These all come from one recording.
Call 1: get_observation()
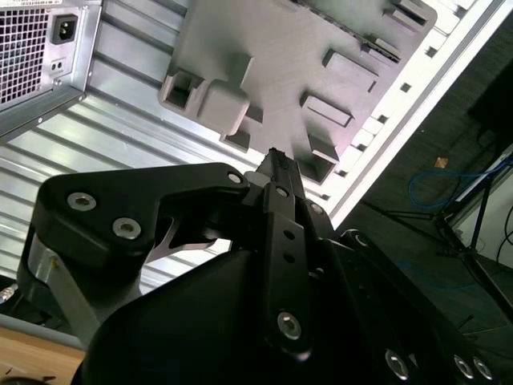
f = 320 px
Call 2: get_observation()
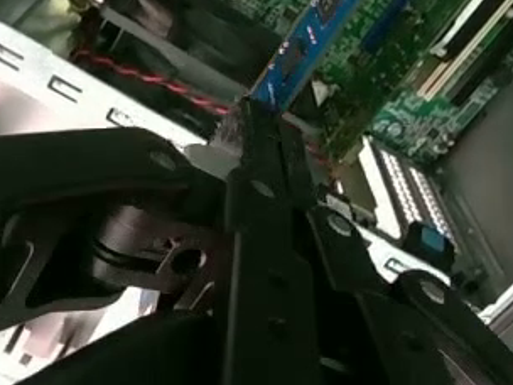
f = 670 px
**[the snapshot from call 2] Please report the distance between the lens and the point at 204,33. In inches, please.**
The camera is 10.8 inches from the point at 204,33.

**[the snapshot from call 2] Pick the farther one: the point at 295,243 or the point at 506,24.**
The point at 506,24, by depth.

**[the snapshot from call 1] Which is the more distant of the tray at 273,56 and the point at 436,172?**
The point at 436,172.

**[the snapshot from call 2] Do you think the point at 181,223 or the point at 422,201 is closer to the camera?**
The nearer one is the point at 181,223.

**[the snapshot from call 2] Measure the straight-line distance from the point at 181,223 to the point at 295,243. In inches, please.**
Approximately 1.0 inches.

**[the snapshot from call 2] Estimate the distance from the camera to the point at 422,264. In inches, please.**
Maybe 10.3 inches.

